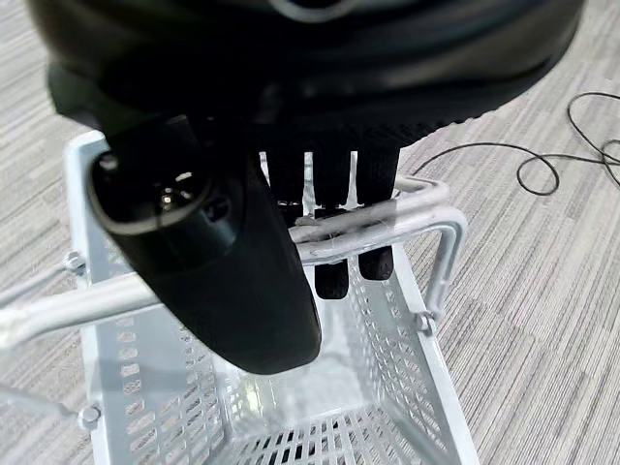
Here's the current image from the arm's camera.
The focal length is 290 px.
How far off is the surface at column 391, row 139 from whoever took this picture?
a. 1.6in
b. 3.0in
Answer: b
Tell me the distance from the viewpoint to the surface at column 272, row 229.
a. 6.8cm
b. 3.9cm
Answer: a
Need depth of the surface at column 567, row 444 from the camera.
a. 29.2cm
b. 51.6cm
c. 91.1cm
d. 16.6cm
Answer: b
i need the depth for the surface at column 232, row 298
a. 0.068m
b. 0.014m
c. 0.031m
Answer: a
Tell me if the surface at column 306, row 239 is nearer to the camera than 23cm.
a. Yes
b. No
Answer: a
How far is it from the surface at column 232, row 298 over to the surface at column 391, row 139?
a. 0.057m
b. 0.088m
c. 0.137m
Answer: a
